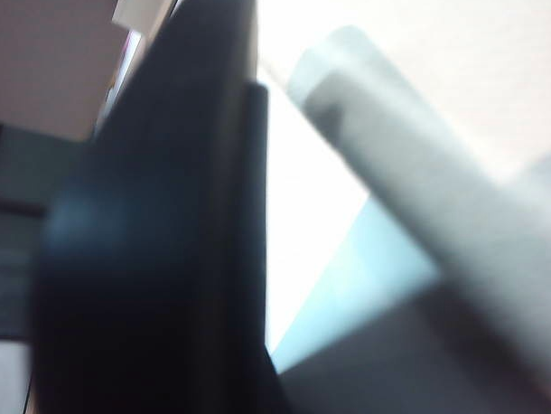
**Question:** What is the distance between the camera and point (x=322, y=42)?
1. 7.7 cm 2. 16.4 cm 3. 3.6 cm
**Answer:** 2

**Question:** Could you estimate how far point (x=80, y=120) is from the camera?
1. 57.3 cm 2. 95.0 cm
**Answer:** 2

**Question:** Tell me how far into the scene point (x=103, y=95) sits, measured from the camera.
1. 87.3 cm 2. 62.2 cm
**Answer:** 1

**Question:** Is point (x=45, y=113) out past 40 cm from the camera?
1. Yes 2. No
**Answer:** 1

